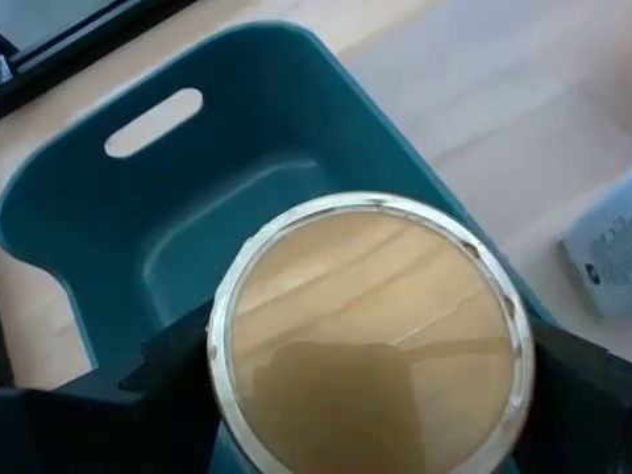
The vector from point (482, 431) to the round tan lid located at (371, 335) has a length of 2.4 centimetres.
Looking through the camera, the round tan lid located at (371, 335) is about 8.0 centimetres away.
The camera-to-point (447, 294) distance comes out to 8.1 centimetres.
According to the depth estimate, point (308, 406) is 7.7 centimetres from the camera.
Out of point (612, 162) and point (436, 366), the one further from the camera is point (612, 162).
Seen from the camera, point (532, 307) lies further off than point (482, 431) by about 4.4 centimetres.
